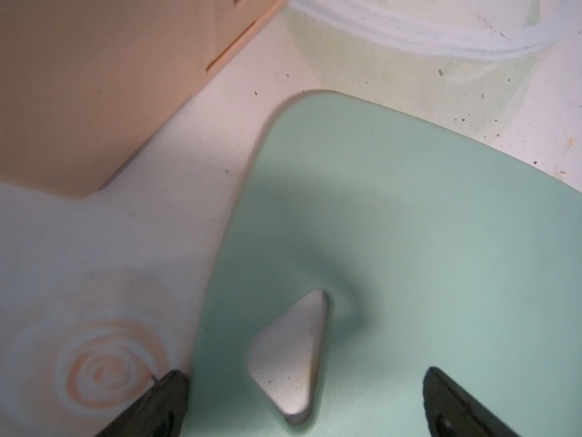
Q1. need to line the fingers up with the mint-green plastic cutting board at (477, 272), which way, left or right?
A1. Right

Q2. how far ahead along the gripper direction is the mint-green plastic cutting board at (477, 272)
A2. About 2.0 in

